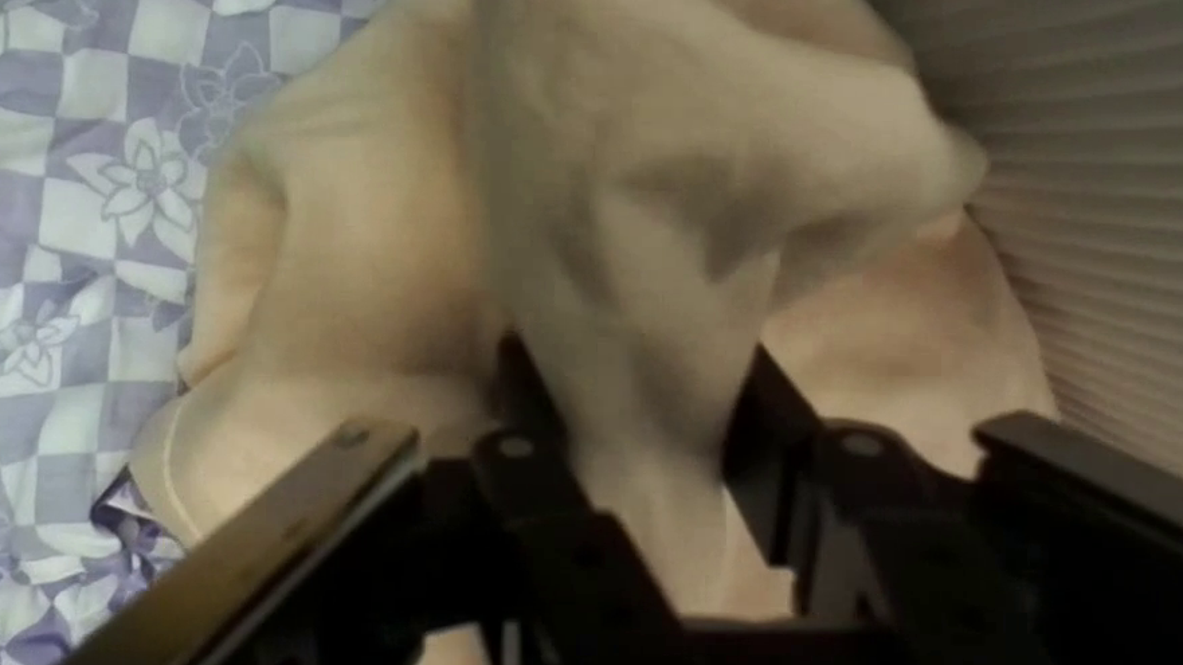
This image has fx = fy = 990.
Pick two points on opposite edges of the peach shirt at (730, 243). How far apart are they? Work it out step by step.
Actual size ≈ 16.5 cm
Edge pixels: (212, 171), (1010, 283)
Size in pixels = √((1010 - 212)² + (283 - 171)²) = 806 px
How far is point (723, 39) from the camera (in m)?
0.134
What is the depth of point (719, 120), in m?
0.135
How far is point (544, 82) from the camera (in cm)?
13.9
